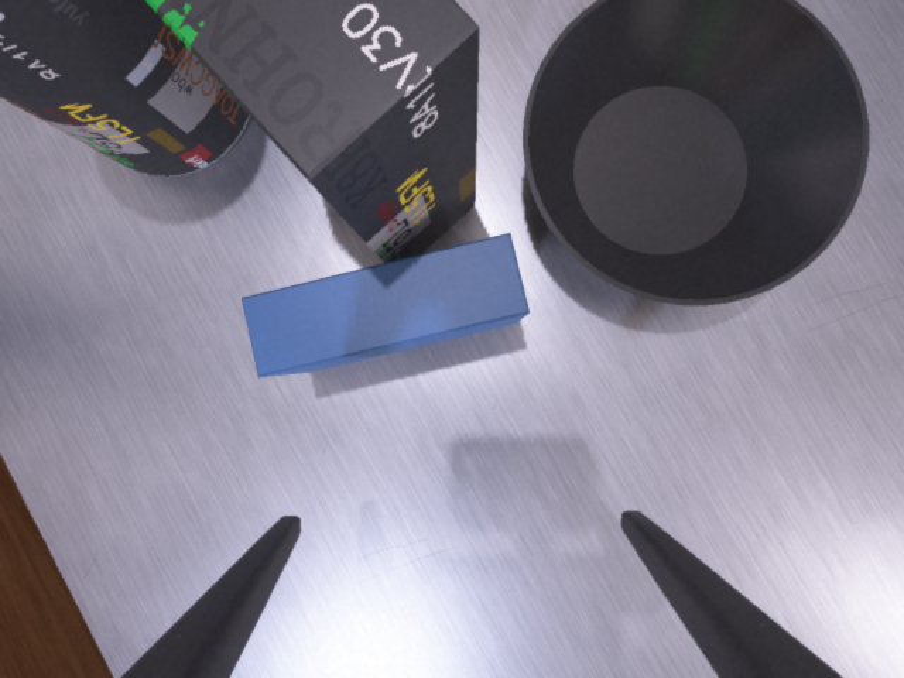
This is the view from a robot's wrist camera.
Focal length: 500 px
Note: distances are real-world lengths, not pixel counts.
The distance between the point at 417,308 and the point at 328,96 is 7.3 centimetres.
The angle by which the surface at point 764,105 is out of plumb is 36°.
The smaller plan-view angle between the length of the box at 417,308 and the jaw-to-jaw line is 13°.
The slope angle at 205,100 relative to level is 90°.
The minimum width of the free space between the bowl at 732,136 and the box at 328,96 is 1.7 centimetres.
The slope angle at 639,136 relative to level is 0°.
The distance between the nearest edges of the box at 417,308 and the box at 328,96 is 0.5 centimetres.
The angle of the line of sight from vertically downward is 3°.
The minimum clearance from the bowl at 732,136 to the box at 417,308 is 1.5 centimetres.
